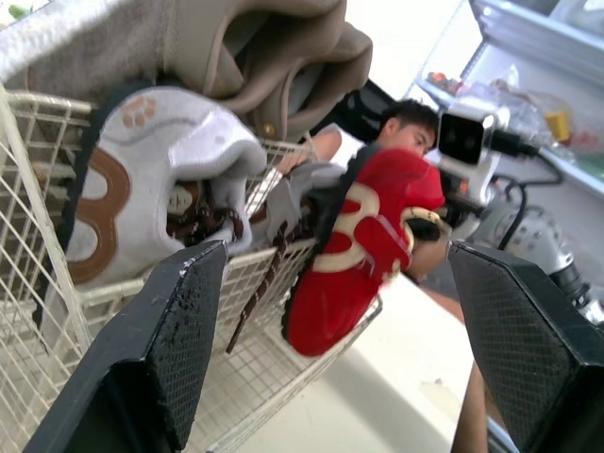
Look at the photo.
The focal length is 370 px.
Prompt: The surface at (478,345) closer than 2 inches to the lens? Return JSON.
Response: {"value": false}

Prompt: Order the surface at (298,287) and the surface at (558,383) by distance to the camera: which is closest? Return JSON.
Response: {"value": "surface at (558,383)"}

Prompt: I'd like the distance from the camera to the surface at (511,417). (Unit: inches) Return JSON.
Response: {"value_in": 2.9}

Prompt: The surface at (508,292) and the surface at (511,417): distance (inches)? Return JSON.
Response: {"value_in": 1.0}

